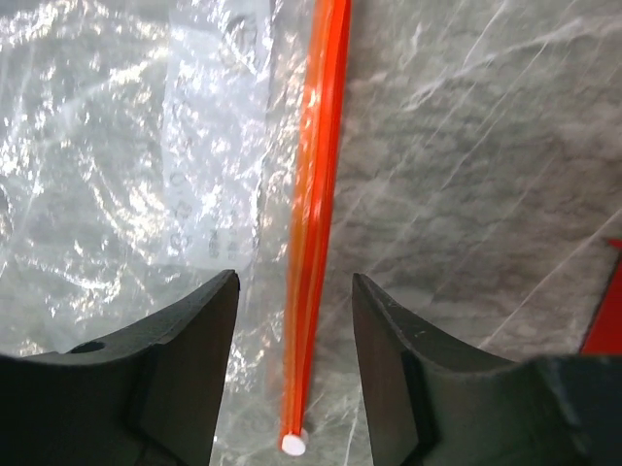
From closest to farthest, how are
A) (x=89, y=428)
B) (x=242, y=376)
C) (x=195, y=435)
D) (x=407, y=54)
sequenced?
(x=89, y=428), (x=195, y=435), (x=407, y=54), (x=242, y=376)

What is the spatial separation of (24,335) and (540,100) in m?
0.328

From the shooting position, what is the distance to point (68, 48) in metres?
0.191

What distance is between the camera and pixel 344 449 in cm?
24.2

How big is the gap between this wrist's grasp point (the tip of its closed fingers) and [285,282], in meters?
0.065

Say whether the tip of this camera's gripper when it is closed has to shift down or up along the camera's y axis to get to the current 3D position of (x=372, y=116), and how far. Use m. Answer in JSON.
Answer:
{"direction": "up", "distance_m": 0.075}

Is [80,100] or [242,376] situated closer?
[80,100]

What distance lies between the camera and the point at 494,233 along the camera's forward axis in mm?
192

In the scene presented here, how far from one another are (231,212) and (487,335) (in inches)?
6.11

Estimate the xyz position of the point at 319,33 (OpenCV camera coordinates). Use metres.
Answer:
(0.004, -0.093, 0.173)

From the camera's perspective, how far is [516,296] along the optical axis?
20.0 centimetres

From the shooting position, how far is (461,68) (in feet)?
0.566

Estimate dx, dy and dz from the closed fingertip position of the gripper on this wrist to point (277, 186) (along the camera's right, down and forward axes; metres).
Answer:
(-0.011, -0.043, 0.049)

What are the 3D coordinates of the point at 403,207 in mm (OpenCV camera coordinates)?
(48, -14, 194)

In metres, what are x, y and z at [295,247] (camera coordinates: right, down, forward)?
(-0.007, 0.006, 0.206)

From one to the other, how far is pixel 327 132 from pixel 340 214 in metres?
0.042

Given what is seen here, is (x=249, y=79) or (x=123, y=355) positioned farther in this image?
(x=249, y=79)

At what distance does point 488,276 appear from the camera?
0.651ft

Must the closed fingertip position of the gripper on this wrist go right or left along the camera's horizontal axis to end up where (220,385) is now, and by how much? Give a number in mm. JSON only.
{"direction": "left", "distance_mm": 23}

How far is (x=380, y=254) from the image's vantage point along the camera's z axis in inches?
7.96

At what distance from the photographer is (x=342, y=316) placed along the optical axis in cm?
21.5

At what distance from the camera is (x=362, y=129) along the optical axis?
0.185 m

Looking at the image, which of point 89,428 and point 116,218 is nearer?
point 89,428

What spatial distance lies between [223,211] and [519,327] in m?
0.172

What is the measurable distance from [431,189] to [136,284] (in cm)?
17.6

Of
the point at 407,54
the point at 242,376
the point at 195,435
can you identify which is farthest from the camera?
the point at 242,376

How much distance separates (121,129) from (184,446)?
0.554 ft
